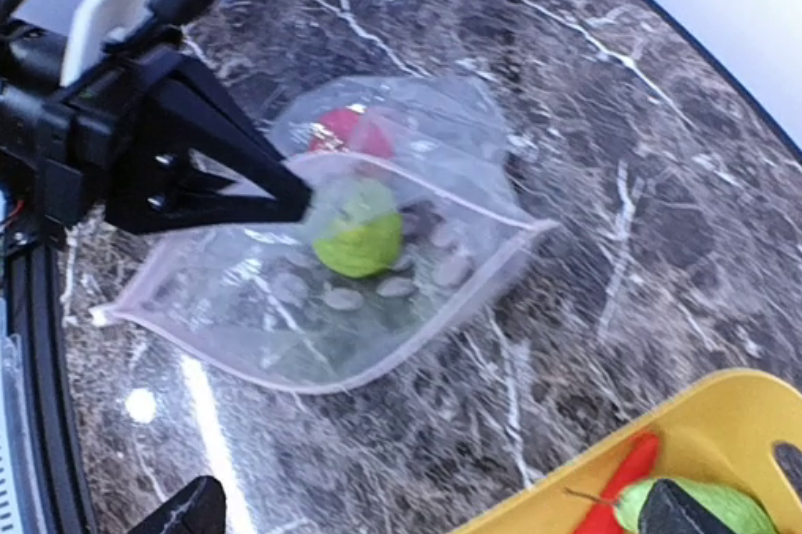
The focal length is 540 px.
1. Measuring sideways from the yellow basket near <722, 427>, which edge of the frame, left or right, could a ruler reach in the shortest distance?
Right
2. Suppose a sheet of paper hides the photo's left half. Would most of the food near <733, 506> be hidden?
No
